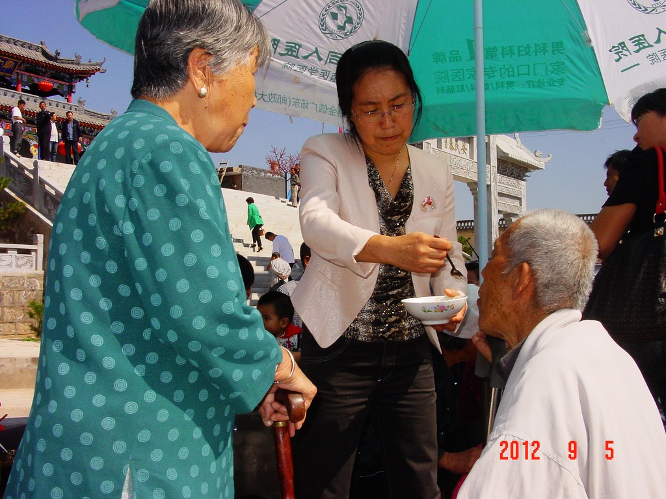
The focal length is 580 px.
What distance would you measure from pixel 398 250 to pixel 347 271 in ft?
1.18

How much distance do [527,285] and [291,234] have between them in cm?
2137

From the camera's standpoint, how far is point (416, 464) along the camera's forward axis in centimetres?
230

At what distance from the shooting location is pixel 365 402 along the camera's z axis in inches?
89.4

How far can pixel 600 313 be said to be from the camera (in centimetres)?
255

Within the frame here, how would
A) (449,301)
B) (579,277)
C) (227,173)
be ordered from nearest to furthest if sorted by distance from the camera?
(579,277) → (449,301) → (227,173)

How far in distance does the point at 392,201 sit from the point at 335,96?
45.9 inches

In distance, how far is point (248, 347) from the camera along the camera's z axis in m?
1.27

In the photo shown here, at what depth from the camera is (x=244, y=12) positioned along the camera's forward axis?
5.04ft

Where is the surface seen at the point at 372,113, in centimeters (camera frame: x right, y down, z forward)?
(16, -55, 234)

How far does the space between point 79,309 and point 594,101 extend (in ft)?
9.87

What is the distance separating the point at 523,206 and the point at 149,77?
28.2 meters

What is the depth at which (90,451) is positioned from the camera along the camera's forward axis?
1217 mm

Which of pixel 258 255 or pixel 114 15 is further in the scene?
pixel 258 255

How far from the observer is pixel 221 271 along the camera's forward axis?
1252 millimetres

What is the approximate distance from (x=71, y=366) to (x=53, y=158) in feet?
69.7

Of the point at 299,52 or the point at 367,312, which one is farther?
the point at 299,52

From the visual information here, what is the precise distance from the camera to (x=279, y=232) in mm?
22625

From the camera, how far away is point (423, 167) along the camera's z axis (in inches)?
97.0

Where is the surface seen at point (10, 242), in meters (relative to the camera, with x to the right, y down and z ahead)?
(-8.76, -0.19, 15.71)

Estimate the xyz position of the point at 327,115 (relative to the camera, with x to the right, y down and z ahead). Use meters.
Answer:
(-0.03, -0.77, 3.32)

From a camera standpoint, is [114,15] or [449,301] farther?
[114,15]

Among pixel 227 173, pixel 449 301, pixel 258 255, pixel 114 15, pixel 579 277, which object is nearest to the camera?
pixel 579 277
